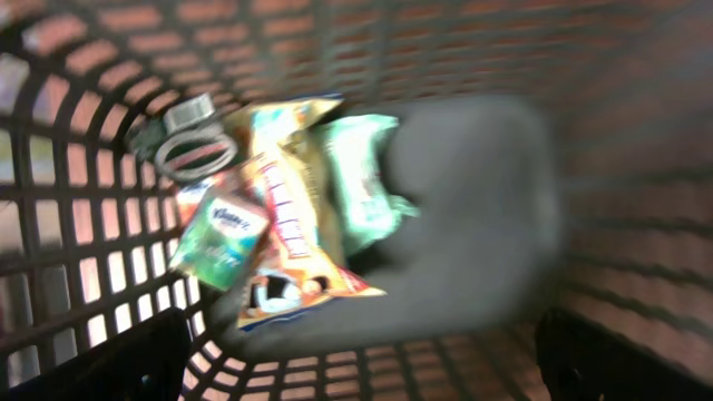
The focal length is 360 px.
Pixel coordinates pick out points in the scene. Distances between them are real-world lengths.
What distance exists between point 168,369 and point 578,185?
0.34 m

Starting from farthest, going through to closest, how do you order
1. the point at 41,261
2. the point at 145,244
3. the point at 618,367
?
the point at 145,244, the point at 41,261, the point at 618,367

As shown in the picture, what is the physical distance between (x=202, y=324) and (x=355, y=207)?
0.575 ft

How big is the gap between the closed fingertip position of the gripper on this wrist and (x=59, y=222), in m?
0.20

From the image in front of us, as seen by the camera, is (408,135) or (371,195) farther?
(408,135)

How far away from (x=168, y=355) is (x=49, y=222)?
17.0 centimetres

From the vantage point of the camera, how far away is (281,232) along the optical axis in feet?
0.95

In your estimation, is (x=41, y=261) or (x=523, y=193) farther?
(x=523, y=193)

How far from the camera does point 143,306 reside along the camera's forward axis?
0.26m

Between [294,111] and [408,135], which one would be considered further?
[408,135]

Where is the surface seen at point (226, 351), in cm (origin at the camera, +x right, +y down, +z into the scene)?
(-12.3, 13.9, 33.3)

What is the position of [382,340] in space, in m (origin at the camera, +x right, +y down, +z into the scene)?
(0.022, 0.133, 0.347)

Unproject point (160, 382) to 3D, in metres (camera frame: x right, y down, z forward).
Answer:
(-0.047, 0.042, 0.084)

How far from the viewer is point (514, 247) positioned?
357 mm

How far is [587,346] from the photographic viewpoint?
0.244 feet

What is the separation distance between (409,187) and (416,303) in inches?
4.51

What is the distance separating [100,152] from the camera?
0.24m

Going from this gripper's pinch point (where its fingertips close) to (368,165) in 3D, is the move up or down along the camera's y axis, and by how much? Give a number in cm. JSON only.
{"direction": "up", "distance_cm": 6.8}

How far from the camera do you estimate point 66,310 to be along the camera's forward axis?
0.20 m

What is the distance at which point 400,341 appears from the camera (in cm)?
34.6

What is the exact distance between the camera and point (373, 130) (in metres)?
0.35

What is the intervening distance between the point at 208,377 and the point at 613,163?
37.5cm

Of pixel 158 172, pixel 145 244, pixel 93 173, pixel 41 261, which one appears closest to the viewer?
pixel 41 261

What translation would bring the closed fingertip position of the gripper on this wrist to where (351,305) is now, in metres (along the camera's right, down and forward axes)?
(-0.007, 0.069, 0.261)

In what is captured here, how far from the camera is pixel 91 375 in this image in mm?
63

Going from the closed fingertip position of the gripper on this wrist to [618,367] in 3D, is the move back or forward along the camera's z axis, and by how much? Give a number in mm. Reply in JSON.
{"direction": "back", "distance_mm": 29}

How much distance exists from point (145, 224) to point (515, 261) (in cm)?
33.1
